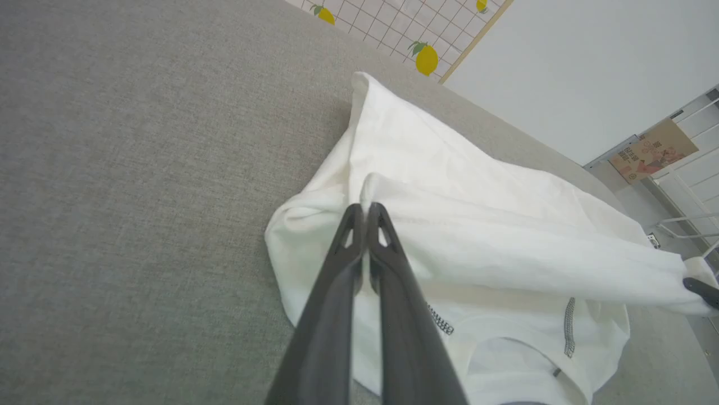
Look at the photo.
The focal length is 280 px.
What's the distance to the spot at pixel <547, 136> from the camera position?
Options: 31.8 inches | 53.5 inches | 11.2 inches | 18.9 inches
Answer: 53.5 inches
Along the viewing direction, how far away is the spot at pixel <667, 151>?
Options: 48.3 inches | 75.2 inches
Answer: 75.2 inches
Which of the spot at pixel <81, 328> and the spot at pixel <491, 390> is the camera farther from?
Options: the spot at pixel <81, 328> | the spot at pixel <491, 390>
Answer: the spot at pixel <491, 390>
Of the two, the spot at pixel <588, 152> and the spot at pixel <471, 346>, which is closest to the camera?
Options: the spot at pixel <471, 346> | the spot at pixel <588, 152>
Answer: the spot at pixel <471, 346>
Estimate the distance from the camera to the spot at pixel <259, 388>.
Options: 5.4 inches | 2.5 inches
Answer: 5.4 inches
